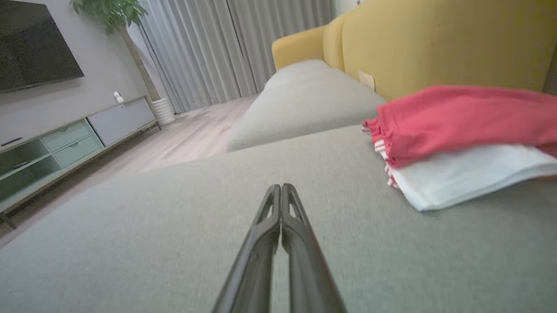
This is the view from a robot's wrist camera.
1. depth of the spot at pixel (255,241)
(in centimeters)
7.3 cm
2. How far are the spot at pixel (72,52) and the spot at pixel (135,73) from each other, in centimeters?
90.3 cm
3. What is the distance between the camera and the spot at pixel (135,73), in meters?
3.084 m
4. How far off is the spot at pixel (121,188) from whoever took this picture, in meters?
0.460 m
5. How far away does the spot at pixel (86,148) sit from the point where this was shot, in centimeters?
192.2 cm
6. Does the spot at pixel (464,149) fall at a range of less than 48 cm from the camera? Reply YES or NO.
YES
